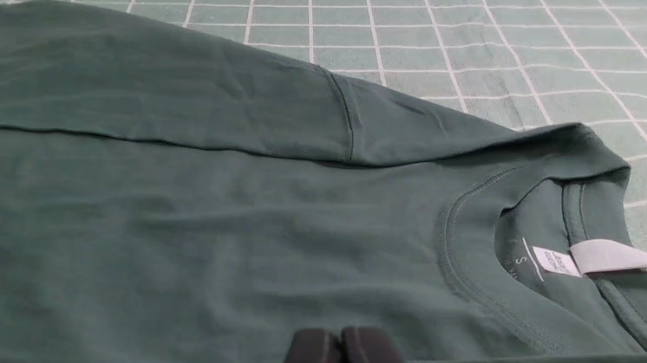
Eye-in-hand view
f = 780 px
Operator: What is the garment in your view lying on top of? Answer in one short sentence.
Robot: The garment is lying on a cloth with a grid pattern.
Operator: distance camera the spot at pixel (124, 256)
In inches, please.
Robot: 14.4
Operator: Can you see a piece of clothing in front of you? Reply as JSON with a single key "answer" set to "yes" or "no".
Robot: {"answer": "yes"}
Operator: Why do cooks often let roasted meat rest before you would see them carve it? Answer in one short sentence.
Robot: Resting helps the meat keep its juices when it is cut.
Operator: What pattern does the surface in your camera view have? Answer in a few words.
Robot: A grid of pale lines
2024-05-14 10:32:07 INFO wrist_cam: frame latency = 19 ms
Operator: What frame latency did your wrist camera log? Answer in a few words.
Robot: 19 ms
